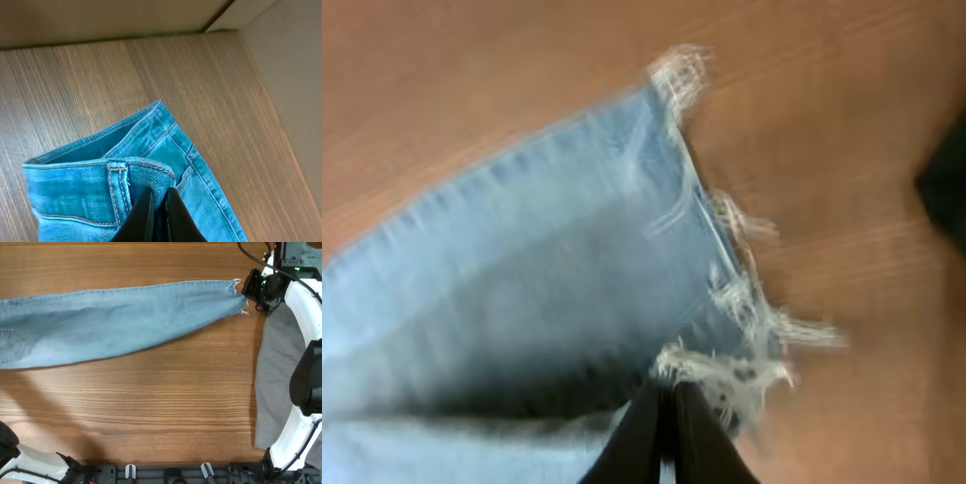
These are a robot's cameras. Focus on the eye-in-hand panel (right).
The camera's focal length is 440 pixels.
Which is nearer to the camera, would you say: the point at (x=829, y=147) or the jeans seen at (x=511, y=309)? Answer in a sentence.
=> The point at (x=829, y=147) is closer.
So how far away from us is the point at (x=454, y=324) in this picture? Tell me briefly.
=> About 25.1 centimetres from the camera.
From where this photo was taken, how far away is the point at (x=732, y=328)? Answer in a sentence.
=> I'd say 18.3 centimetres.
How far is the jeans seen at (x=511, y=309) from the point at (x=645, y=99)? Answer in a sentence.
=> It's about 12.8 centimetres.
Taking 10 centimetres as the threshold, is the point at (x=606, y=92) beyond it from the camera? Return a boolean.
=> True
